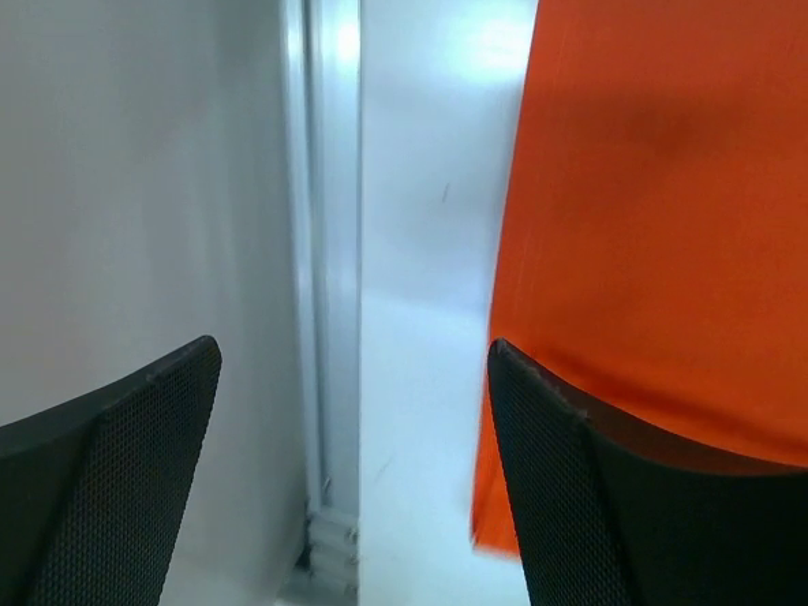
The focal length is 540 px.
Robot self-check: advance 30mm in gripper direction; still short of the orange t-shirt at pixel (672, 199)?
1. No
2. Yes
2.
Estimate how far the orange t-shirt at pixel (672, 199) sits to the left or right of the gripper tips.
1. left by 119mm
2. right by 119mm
2.
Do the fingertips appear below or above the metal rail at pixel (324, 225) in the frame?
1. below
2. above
1.
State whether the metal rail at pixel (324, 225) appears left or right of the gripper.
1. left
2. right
1.
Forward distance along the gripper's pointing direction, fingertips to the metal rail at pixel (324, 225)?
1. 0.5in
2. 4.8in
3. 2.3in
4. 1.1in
2.
